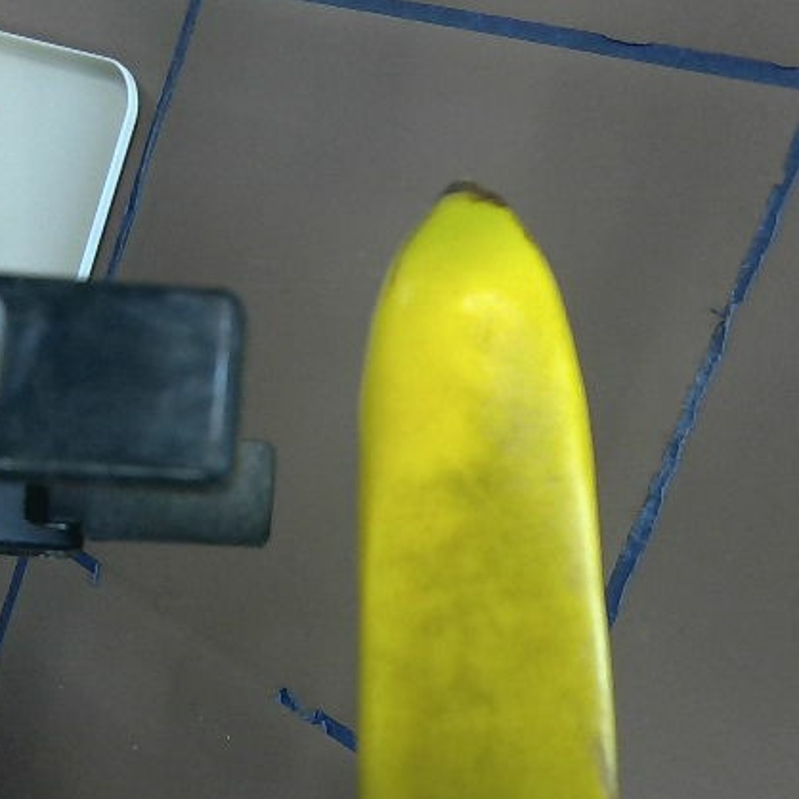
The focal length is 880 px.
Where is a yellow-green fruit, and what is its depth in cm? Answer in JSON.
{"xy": [488, 786], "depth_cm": 11.0}
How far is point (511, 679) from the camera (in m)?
0.113
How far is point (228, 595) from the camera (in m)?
0.547
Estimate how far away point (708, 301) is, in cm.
41.4
